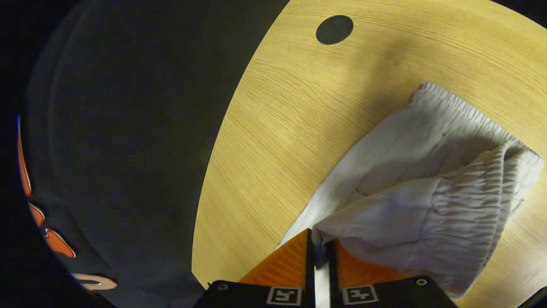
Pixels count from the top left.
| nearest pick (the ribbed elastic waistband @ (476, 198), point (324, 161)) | The ribbed elastic waistband @ (476, 198). |
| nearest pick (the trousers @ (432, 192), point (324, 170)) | The trousers @ (432, 192). |
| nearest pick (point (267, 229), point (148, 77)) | Point (148, 77). |
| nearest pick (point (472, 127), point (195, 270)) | Point (472, 127). |
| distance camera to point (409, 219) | 12 cm. |
